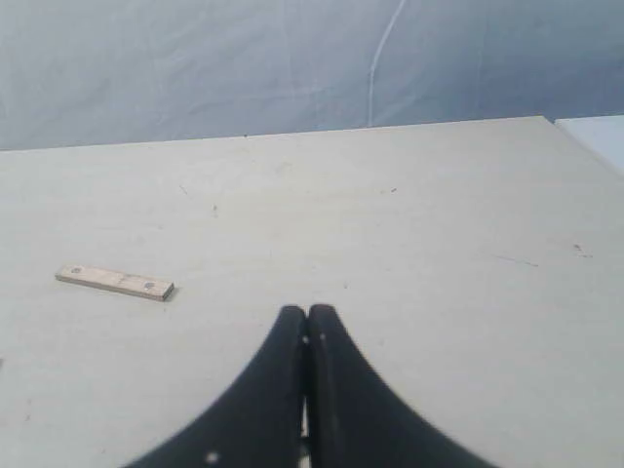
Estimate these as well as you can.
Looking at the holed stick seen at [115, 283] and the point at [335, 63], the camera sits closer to the holed stick seen at [115, 283].
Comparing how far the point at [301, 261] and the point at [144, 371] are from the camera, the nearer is the point at [144, 371].
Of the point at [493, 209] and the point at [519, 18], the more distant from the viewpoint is the point at [519, 18].
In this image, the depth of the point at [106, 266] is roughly 449 millimetres.
